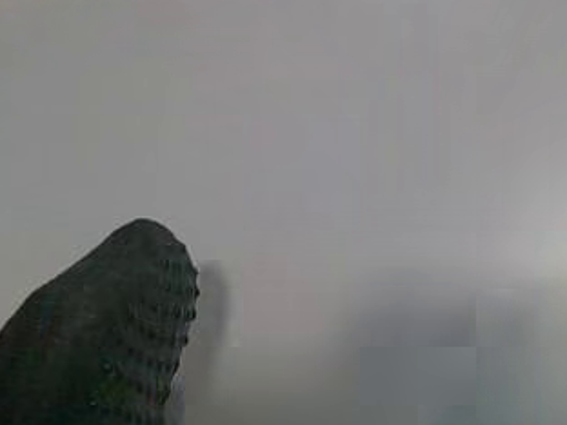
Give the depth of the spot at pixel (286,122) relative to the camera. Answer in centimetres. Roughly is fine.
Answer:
Looks like 14cm.
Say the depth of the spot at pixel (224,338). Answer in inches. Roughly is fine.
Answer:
It's 4in away.
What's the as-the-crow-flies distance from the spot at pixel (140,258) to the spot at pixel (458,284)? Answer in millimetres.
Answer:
Roughly 48mm in a straight line.
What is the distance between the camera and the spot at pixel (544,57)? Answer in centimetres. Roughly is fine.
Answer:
Approximately 14cm.
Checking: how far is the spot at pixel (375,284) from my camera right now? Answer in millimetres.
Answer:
The spot at pixel (375,284) sits about 111mm away.
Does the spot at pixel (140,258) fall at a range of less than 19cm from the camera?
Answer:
Yes.
